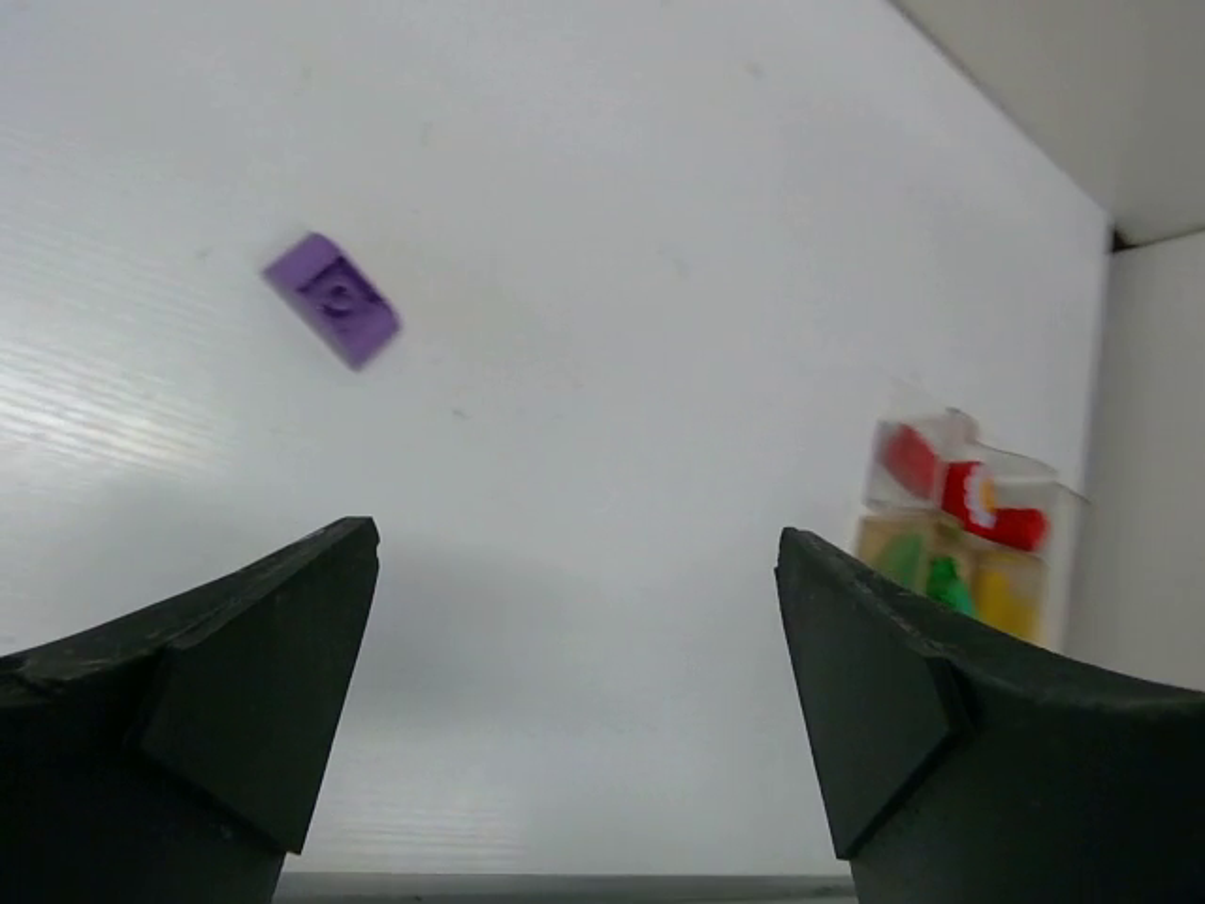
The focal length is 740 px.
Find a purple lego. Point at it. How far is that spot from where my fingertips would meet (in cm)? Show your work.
Where the fingertips would meet: at (572, 541), depth ≈ 14.9 cm
Purple lego: at (311, 274), depth ≈ 34.3 cm
Forward = object depth - fingertip depth = 34.3 - 14.9 = 19.4 cm
Right of the fingertips ≈ -12.9 cm
Down from the fingertips ≈ -10.3 cm
Straight-line distance = √(forward² + right² + down²) = √(19.4² + (-12.9)² + (-10.3)²) = 25.5 cm
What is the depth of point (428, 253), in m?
0.40
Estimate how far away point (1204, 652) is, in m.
0.67
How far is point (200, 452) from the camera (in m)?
0.34
